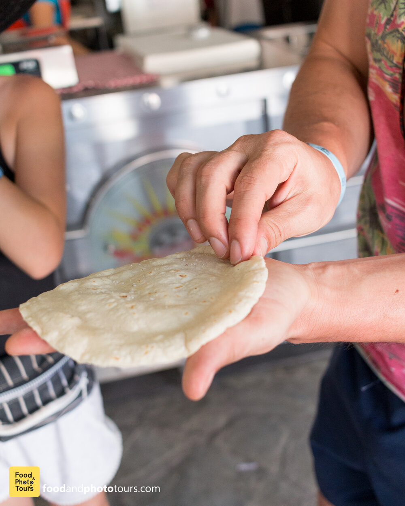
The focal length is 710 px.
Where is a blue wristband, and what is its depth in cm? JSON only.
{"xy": [336, 167], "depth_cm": 47.6}
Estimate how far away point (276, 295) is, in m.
0.403
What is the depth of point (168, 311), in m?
0.435
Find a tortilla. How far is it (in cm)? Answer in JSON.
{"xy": [147, 309], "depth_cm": 43.8}
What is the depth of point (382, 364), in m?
0.501
